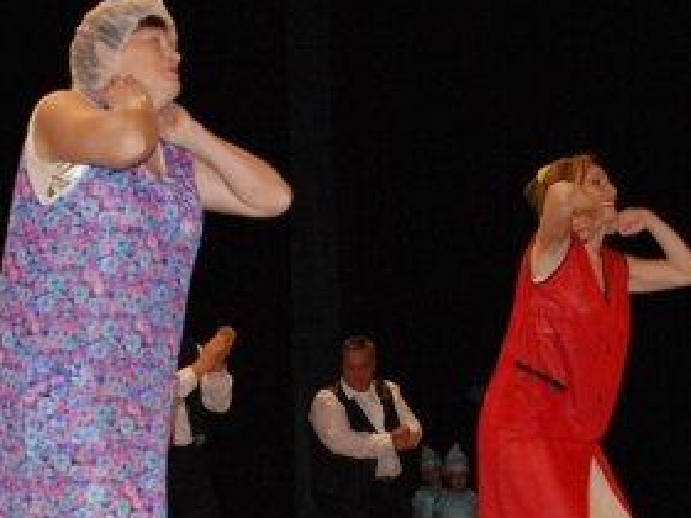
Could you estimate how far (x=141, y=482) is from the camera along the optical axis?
298 centimetres

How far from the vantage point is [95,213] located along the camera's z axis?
2.97m

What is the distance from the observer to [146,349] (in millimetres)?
3011

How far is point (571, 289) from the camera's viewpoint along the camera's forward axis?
163 inches

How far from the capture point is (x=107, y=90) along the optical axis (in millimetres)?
3097

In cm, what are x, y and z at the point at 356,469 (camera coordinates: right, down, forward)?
(5, 103, 833)

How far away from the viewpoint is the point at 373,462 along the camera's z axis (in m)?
8.32

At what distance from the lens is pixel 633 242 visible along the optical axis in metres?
9.31

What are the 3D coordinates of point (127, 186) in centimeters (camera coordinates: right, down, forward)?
(-38, -13, 300)

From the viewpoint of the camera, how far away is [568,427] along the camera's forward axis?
4086 mm

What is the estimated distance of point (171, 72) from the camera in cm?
312

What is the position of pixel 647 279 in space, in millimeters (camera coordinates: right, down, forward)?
(790, 55, 4469)
